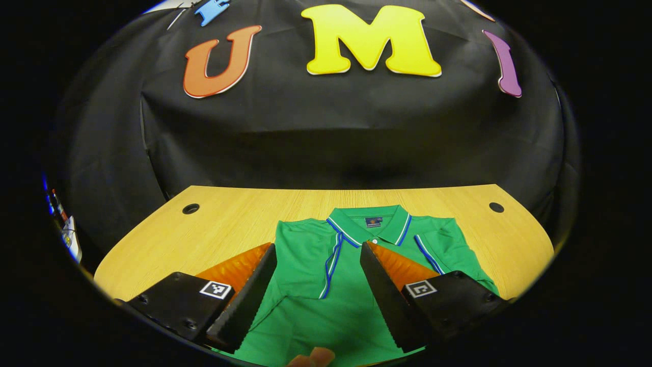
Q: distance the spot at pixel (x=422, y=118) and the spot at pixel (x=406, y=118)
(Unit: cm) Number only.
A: 4.2
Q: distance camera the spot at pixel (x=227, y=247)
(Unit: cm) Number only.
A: 25.4
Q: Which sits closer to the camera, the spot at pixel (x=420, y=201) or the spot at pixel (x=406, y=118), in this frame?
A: spot at pixel (x=406, y=118)
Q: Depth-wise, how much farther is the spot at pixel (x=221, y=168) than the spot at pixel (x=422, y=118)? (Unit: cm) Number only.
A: 14.4
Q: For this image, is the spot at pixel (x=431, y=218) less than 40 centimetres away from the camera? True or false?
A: true
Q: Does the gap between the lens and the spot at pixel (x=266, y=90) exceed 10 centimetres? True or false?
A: true
